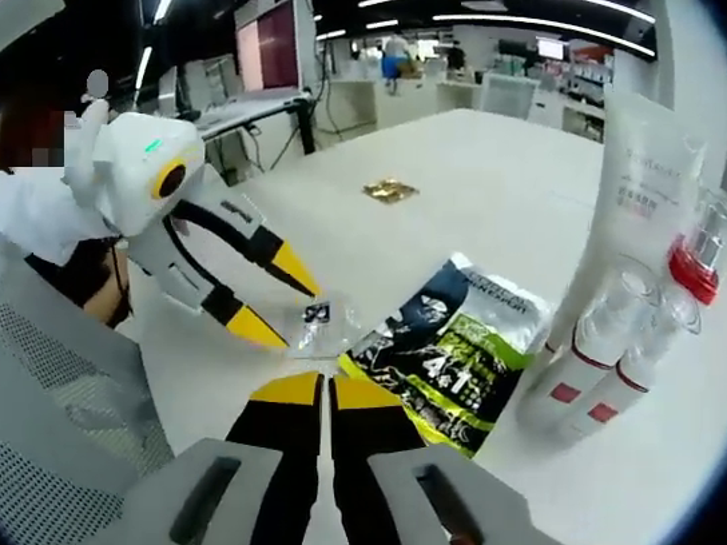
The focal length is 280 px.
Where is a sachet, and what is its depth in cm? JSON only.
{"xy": [318, 311], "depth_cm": 24.1}
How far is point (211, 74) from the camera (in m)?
4.027
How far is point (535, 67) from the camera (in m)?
3.226
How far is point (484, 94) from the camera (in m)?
1.309
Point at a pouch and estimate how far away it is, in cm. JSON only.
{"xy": [452, 351], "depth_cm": 18.1}
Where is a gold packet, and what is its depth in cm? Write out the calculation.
Position in the image: (389, 190)
Opposite edges: (362, 191), (417, 191)
Span in the image = 417 - 362 = 55 px
True span ≈ 8.2 cm
Depth = focal length × true span / span in the image = 280 × 8.2 / 55 = 41.7 cm
